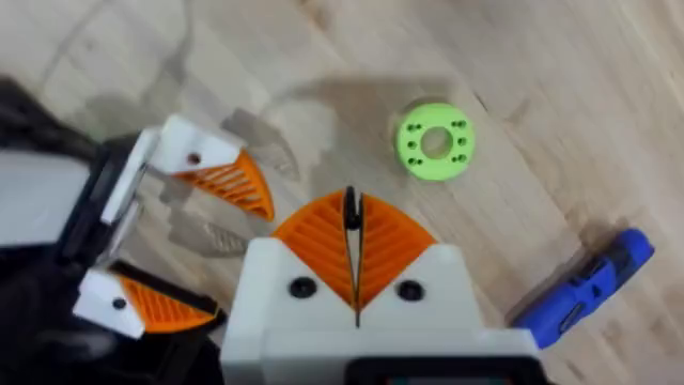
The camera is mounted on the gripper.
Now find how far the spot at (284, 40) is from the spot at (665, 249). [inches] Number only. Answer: 21.8
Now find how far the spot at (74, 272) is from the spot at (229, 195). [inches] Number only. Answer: 4.8
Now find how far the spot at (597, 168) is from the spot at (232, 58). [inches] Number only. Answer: 17.9
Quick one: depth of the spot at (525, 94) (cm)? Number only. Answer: 45.6
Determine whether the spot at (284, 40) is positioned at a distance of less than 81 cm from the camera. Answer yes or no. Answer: yes
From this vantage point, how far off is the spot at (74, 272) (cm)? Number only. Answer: 28.1
